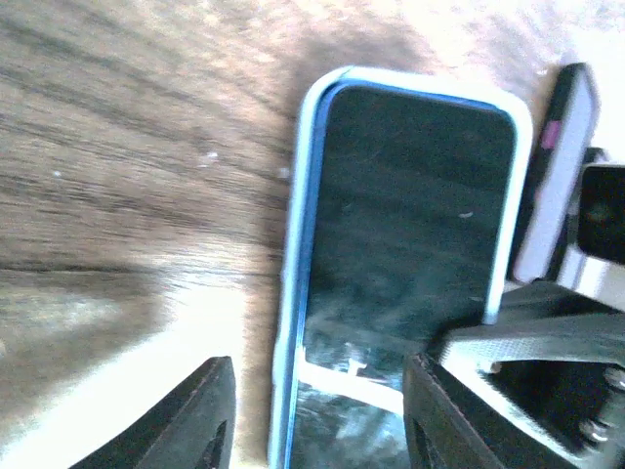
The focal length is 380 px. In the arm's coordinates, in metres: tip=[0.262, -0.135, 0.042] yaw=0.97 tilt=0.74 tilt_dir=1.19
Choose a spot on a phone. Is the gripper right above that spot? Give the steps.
Phone: at (411, 161)
Going straight down, the gripper lands at: (241, 324)
Error right in the image ~ 0.047 m
Error up in the image ~ 0.049 m
Image right, in the arm's axes = (cos(yaw), sin(yaw)) = (cos(0.97), sin(0.97)) = (0.565, 0.825)
Image up, in the arm's axes = (-sin(yaw), cos(yaw)) = (-0.825, 0.565)
Move = error right * image right + error up * image up = 0.047 * (0.565, 0.825) + 0.049 * (-0.825, 0.565) = (-0.014, 0.066) m
Target = tip + move = (0.262, -0.135) + (-0.014, 0.066) = (0.248, -0.069) m
Distance to move = sqrt((-0.014)**2 + 0.066**2) = 0.067 m
Lined up (within 0.02 m)? 0.067 >= 0.02, so no
